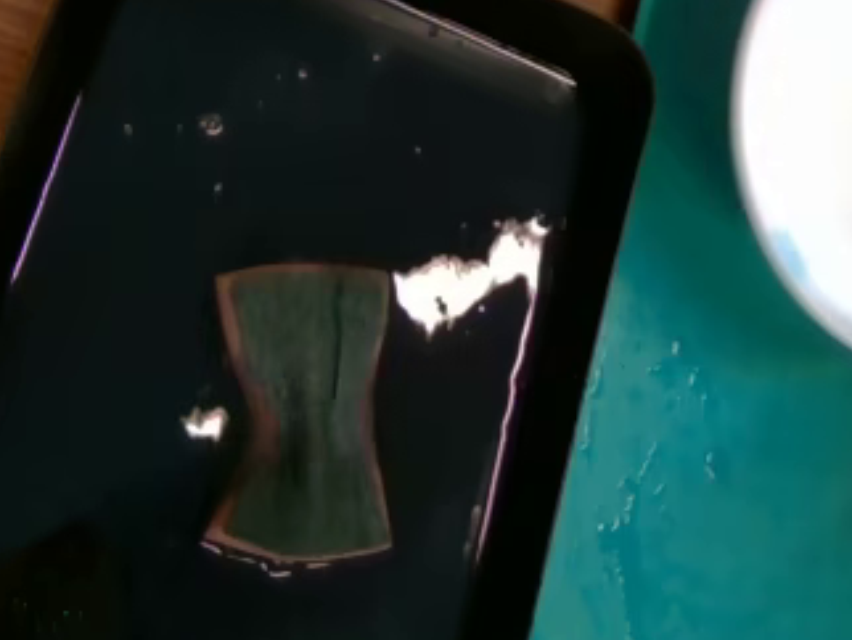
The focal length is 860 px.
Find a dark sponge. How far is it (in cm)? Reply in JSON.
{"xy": [305, 408], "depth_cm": 26.8}
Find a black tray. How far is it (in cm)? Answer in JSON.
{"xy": [85, 183], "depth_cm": 26.4}
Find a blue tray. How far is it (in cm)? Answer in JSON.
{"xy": [750, 540], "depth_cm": 34.6}
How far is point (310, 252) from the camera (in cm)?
28.9
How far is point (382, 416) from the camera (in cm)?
29.3
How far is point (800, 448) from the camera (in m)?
0.360
